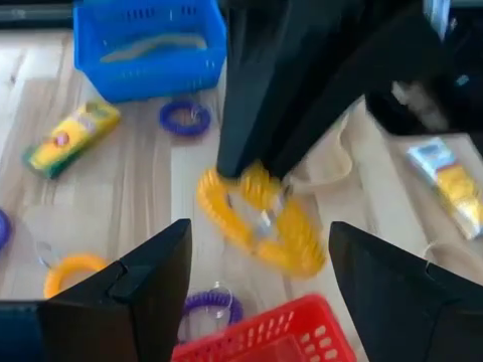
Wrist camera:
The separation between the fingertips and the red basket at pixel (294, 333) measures 157 mm.
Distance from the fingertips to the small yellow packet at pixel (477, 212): 259 mm.
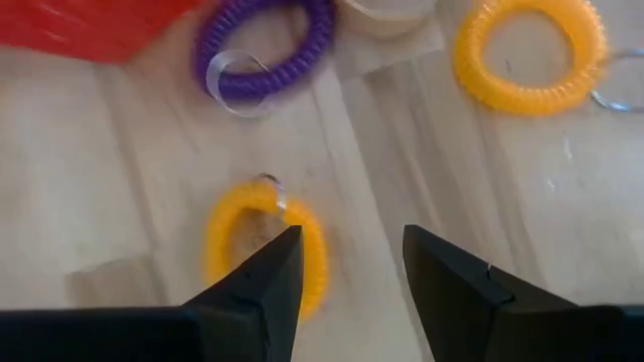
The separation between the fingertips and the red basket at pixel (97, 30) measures 111 mm.
